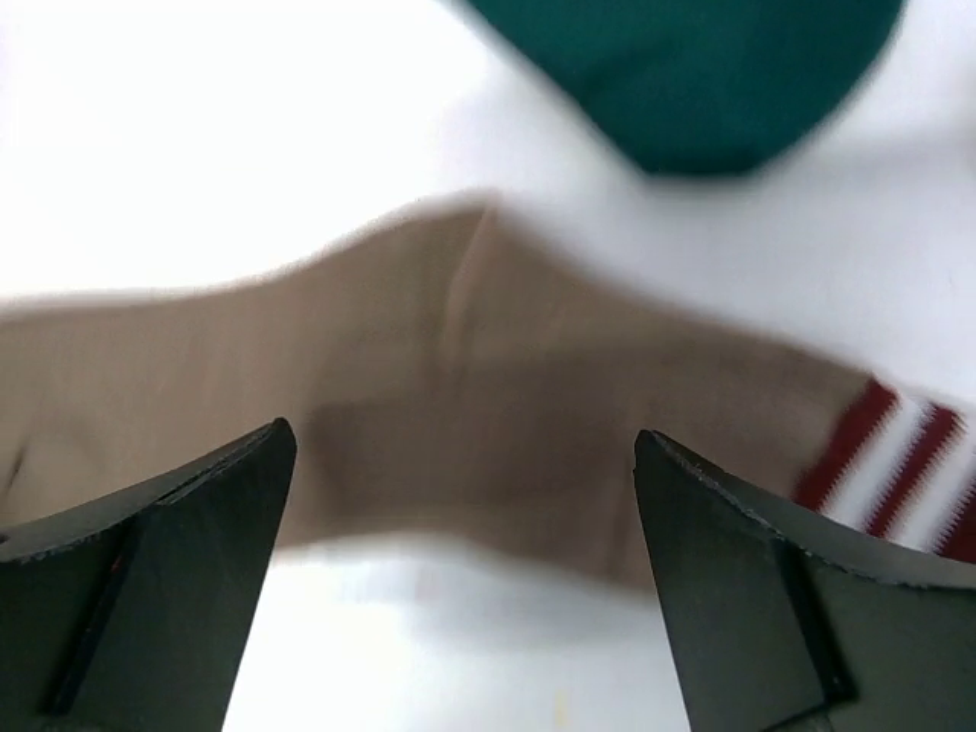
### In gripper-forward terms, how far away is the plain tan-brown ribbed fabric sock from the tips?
1.5 centimeters

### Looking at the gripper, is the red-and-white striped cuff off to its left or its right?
Right

